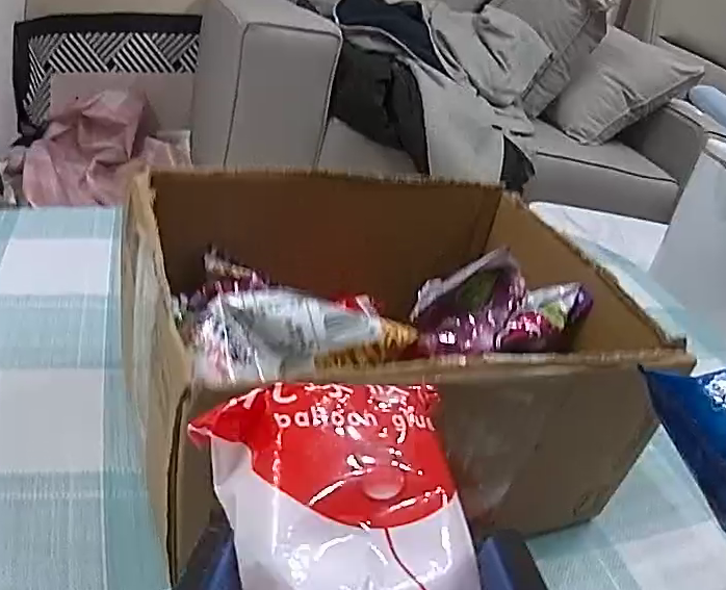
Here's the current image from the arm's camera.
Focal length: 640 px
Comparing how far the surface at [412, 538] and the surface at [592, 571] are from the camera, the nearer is the surface at [412, 538].
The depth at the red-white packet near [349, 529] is 11.4 centimetres.
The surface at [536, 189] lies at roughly 180.6 centimetres from the camera.
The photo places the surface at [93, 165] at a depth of 190.9 centimetres.
